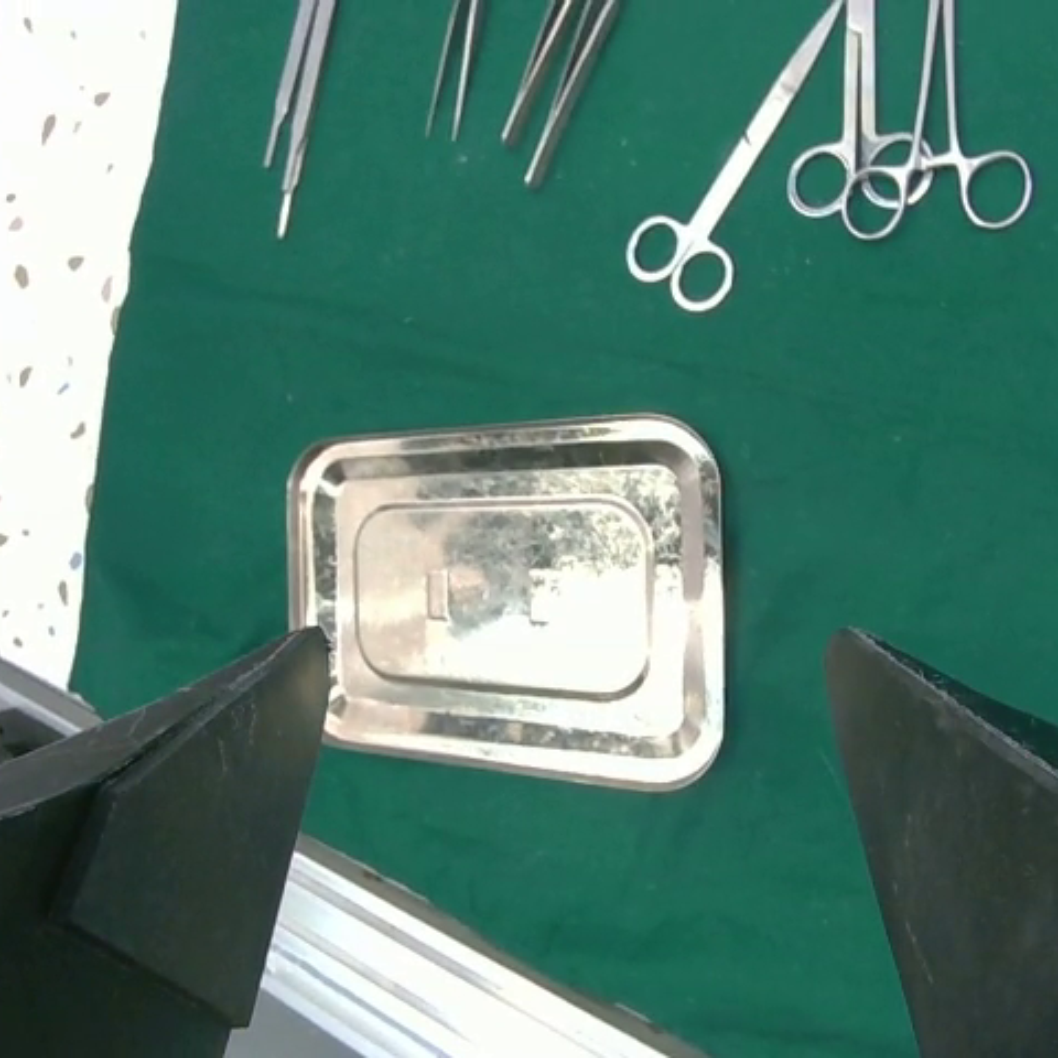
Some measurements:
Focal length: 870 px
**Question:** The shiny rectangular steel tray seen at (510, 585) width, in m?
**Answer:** 0.167 meters

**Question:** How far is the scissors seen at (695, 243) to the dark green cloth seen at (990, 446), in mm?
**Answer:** 151 millimeters

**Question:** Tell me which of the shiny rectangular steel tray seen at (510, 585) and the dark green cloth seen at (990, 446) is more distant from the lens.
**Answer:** the shiny rectangular steel tray

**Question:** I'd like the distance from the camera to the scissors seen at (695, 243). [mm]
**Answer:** 381 millimeters

